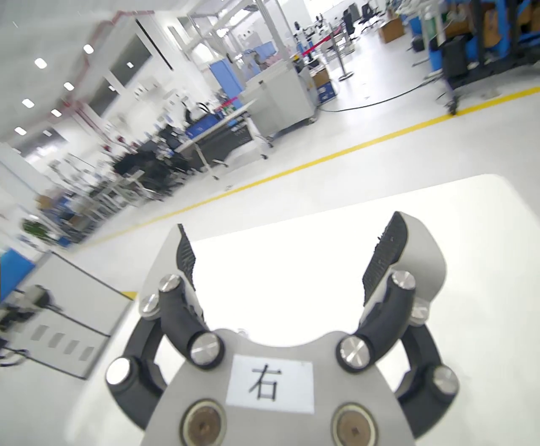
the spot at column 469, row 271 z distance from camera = 0.26 m
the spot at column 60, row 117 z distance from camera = 4.95 m
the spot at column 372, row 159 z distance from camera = 1.70 m
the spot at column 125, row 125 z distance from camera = 5.83 m
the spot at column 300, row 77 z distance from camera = 2.87 m
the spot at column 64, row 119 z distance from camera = 5.02 m
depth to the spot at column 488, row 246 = 0.27 m
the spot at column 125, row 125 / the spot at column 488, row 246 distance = 7.78 m
